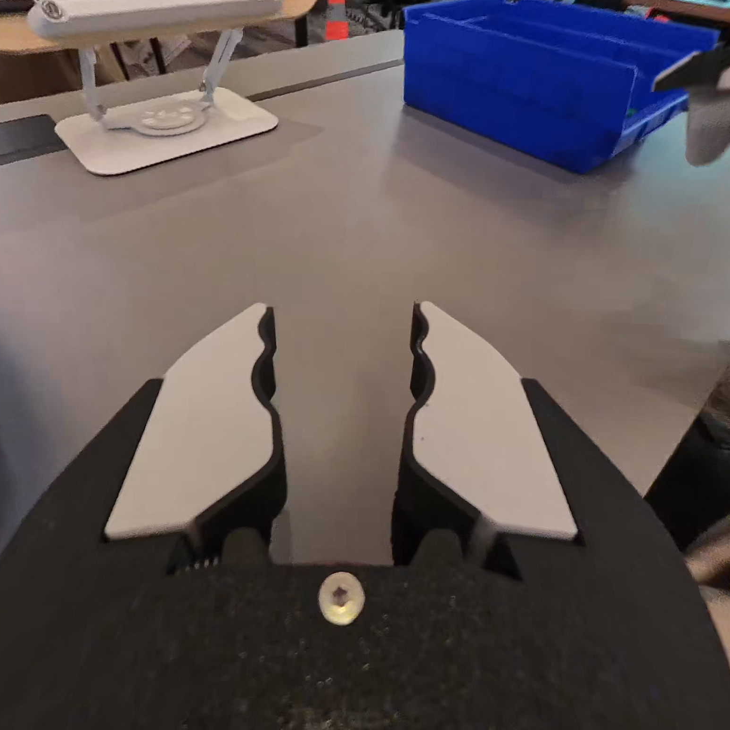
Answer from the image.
[INFO] the surface at [693, 16] vs the grey table @ [335, 224] nearer: The grey table @ [335, 224].
[INFO] proximity winner the surface at [269, 26] vs the surface at [332, 171]: The surface at [332, 171].
[INFO] the surface at [575, 492] range from camera: 70 mm.
[INFO] the surface at [185, 389] distance from viewpoint: 87 mm.
[INFO] the surface at [461, 160]/the surface at [724, 572] closer to camera: The surface at [724, 572].
[INFO] straight-line distance the grey table @ [335, 224] to the surface at [269, 26]: 4347 mm.
[INFO] range the surface at [693, 16] to the surface at [724, 572]: 1722 mm.
[INFO] est. distance the surface at [461, 160] to the surface at [575, 492]: 433 mm.
